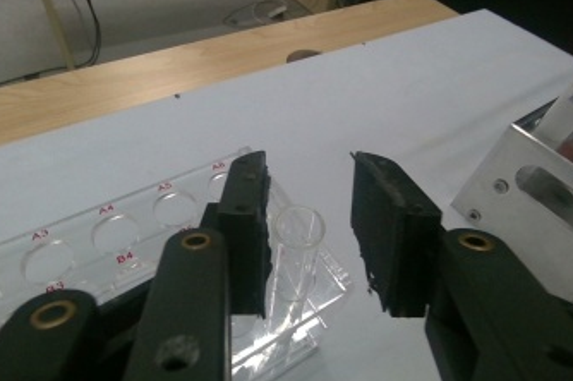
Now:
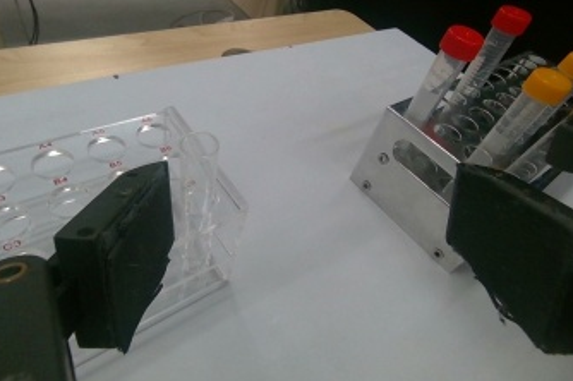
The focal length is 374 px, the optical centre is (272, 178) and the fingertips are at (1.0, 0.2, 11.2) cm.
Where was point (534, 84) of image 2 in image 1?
out of view
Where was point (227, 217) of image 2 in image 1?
[327, 299]
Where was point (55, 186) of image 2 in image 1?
[119, 264]
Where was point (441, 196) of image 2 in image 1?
out of view
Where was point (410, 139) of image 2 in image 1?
[544, 165]
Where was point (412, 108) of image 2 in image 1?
[546, 126]
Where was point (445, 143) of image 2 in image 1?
out of view
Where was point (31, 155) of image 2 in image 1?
[91, 223]
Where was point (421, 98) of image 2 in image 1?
[559, 112]
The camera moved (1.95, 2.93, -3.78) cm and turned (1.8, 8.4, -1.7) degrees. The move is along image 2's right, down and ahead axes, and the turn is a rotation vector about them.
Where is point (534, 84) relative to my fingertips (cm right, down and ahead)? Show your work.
Match in image 1: out of view, so can't triangulate
Estimated depth ≈ 20.4 cm
Right of the camera ≈ 14.5 cm
Down from the camera ≈ -5.2 cm
From the fingertips = (right, down, depth) - fingertips = (14.5, -5.2, 20.4) - (1.0, 0.2, 11.2) = (13.5, -5.4, 9.2) cm
Would closing now pinch that exact spot? no
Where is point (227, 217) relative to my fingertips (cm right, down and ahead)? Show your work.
Match in image 1: (327, 299)
Lens distortion: small
With the camera's turn undone = (327, 299) rotated by (-1.8, -8.4, 1.7) degrees = (268, 312)
Parallax in y = 312 - 217 = 95 px
Pixels from centre = 312 - 178 = 134 px
Depth = (focal length * move down - pixels from centre * move ahead) / parallax = (374 * 2.93 - 134 * (-3.78)) / 95 = (1095.82 - (-506.52)) / 95 = 1602.34 / 95 = 16.9 cm
Right of the camera = (x - centre x) * depth / focal length = (227 - 272) * 16.9 / 374 = -2.0 cm
Down from the camera = (y - centre y) * depth / focal length = (217 - 178) * 16.9 / 374 = 1.8 cm
From the fingertips = (right, down, depth) - fingertips = (-2.0, 1.8, 16.9) - (1.0, 0.2, 11.2) = (-3.0, 1.6, 5.7) cm
Would closing now pinch that exact spot? no
